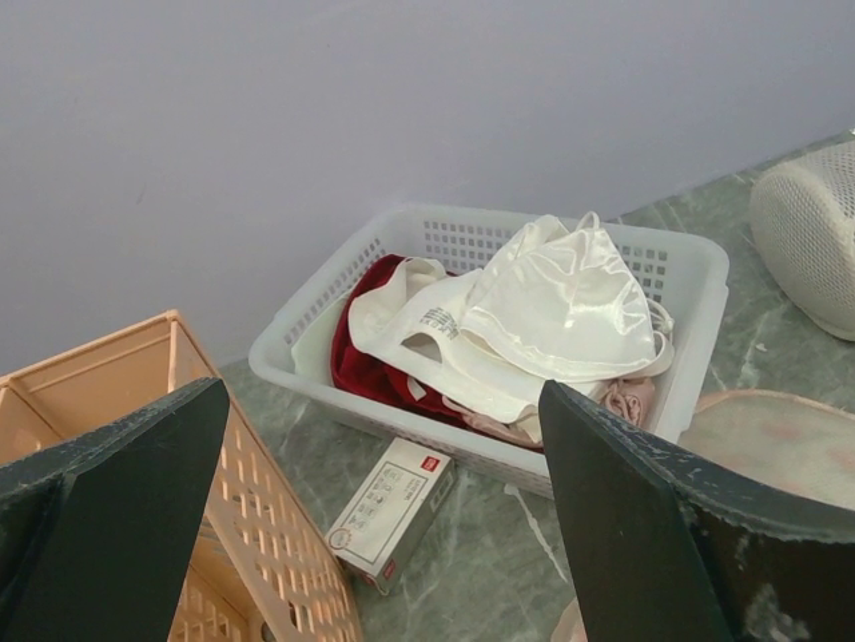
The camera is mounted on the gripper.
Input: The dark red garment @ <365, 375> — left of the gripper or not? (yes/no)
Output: yes
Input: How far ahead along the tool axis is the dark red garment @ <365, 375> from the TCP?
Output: It's 22cm.
